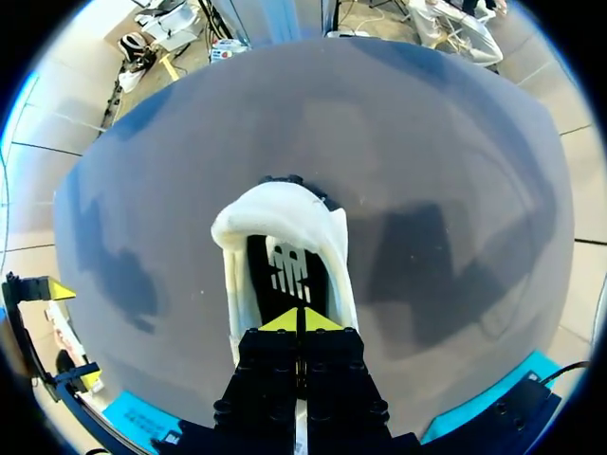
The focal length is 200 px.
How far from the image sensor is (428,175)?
0.177 metres

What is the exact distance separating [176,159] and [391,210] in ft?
0.826

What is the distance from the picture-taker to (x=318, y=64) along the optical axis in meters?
0.180

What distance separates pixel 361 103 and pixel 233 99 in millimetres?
148

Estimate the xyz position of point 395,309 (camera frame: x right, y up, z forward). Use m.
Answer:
(0.099, -0.083, 0.187)

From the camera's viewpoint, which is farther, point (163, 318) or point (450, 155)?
point (163, 318)

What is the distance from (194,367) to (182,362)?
0.024 metres

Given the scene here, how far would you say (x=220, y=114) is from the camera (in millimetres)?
194

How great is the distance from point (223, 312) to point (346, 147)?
0.728ft

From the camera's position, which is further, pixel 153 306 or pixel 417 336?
pixel 153 306

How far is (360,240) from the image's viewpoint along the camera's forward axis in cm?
18.7

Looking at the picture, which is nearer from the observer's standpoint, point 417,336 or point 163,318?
point 417,336

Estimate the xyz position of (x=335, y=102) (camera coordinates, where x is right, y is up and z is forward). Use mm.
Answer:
(36, 139, 182)

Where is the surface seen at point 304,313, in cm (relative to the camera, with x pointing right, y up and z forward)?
(0.1, -4.3, 9.9)

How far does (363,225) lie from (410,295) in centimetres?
9.3

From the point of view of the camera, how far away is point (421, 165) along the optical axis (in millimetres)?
177

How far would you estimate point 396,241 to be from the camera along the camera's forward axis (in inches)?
7.23

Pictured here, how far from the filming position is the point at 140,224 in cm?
21.0

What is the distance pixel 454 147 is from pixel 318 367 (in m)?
0.256

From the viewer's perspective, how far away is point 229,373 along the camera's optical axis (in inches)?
8.20

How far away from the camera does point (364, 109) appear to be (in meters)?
0.180
